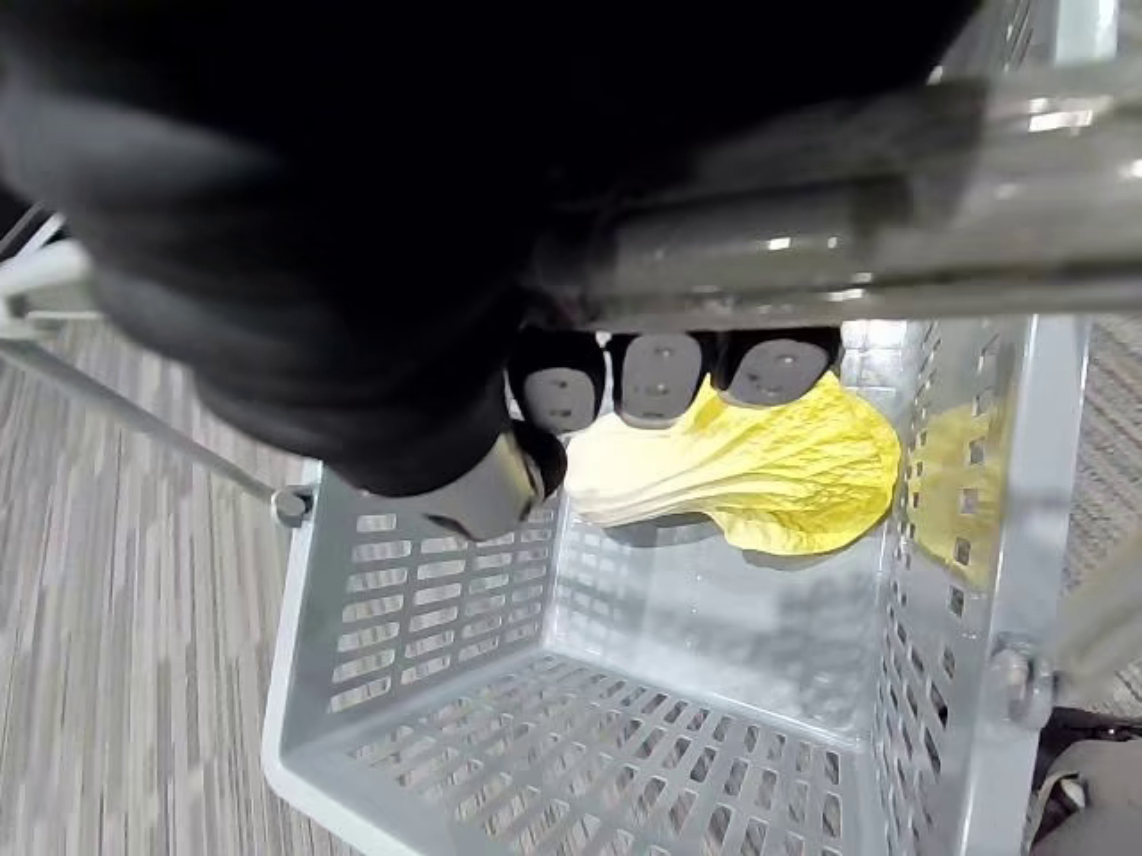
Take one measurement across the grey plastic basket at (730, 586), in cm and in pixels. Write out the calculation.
True size ~ 28.4 cm
Opposite edges: (288, 586), (1059, 586)
Size in the image = 1059 - 288 = 771 px
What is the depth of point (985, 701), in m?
0.13
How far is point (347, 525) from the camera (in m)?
0.26
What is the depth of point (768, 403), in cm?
10.2
